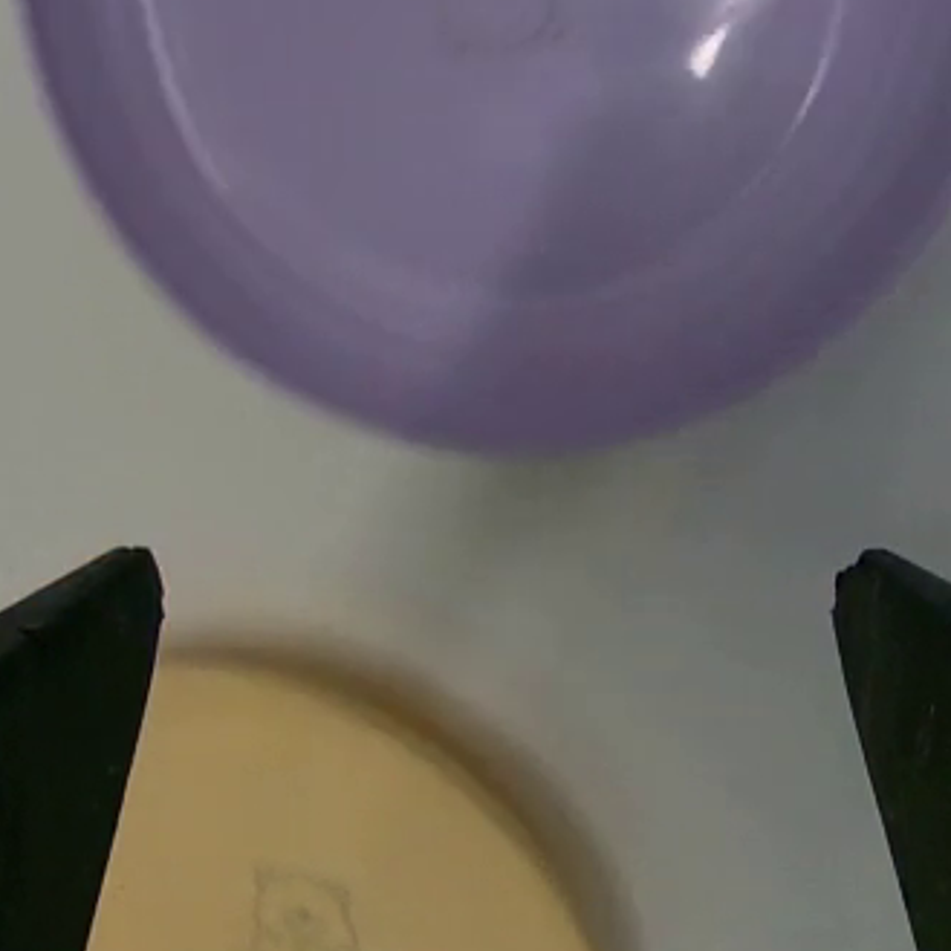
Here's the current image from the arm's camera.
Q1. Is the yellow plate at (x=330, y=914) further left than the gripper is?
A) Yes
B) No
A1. A

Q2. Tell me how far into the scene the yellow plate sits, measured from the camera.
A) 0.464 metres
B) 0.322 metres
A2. B

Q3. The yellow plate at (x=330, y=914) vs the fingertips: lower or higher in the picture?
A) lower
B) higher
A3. A

